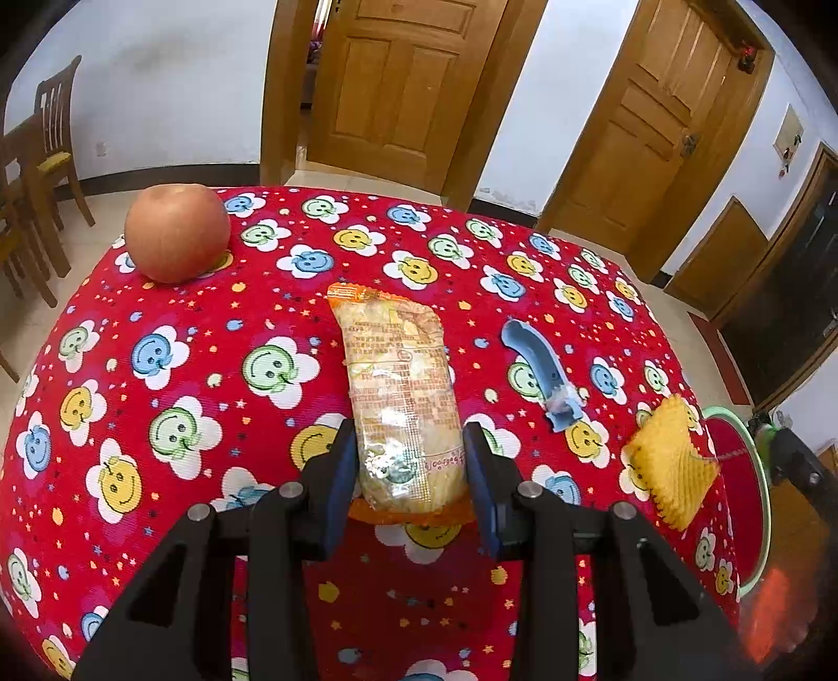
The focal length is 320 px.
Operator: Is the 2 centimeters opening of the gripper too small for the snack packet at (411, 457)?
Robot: Yes
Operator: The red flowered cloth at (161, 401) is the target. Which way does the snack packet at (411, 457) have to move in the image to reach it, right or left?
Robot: Left
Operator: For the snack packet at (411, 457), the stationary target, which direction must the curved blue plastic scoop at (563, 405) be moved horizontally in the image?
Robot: Left
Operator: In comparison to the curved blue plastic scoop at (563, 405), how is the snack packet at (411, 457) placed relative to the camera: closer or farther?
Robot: Closer
